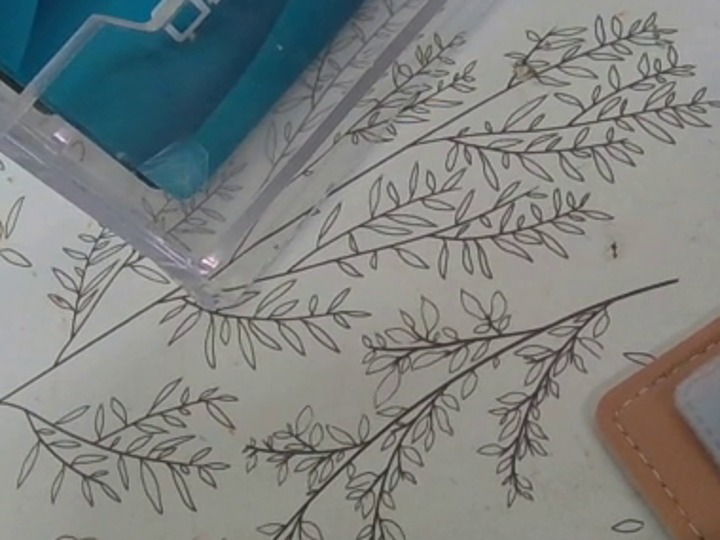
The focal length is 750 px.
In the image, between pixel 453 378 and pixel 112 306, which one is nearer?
pixel 453 378

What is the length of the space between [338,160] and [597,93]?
5.0 cm

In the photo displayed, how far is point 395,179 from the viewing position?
5.54 inches

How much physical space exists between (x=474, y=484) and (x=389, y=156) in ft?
0.206

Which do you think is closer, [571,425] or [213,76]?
[571,425]

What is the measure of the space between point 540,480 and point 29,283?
0.113 m

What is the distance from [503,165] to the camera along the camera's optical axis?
134 millimetres

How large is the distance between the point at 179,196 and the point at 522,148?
6.2cm

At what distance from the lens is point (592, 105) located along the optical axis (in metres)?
0.132

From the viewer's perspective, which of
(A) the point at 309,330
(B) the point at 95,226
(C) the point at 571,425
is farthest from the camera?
(B) the point at 95,226

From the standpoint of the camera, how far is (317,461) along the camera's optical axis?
0.414ft

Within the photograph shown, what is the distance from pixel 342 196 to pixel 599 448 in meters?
0.066

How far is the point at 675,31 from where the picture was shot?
131 mm

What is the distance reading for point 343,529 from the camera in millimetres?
121

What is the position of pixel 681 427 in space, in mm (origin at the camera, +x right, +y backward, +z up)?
(48, -106, -24)

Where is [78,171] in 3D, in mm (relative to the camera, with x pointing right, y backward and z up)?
(-45, -125, 16)

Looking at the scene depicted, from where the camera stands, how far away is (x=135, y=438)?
14.0cm

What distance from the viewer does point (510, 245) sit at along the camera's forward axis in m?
0.128

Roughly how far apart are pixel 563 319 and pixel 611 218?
0.063 ft

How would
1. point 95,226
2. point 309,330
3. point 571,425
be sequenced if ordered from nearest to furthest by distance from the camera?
point 571,425, point 309,330, point 95,226

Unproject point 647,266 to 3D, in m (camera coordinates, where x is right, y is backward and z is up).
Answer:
(0.047, -0.118, 0.001)

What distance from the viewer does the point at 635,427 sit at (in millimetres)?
109

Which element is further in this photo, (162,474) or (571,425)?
(162,474)
